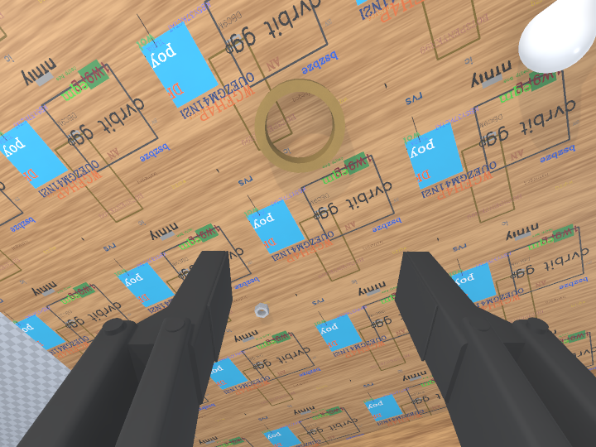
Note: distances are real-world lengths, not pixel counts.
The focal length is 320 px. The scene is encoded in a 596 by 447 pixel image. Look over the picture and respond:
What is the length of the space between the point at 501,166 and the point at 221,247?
37.4cm

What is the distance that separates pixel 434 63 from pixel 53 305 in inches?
24.24

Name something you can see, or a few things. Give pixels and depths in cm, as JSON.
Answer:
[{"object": "nut", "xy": [261, 307], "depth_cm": 48.4}, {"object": "bulb", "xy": [559, 36], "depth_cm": 28.6}]

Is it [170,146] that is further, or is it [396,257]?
[396,257]

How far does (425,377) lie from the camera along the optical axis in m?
0.57

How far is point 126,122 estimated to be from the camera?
0.37 metres

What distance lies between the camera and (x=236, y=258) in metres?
0.46

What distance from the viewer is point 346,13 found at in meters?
0.32

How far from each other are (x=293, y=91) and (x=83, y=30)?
0.22 meters

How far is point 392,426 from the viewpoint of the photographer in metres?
0.64

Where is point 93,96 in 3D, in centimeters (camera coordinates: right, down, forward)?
(-22.6, -14.0, 35.6)

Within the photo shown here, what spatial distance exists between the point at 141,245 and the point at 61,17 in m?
0.27

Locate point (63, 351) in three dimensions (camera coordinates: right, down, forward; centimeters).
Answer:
(-39.1, 21.3, 53.8)

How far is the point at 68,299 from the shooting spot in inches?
19.17

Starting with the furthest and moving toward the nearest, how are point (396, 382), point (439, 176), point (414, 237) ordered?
1. point (396, 382)
2. point (414, 237)
3. point (439, 176)

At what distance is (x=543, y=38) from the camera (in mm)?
293

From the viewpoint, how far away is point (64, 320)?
19.95 inches

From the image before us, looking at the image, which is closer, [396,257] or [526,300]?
[396,257]
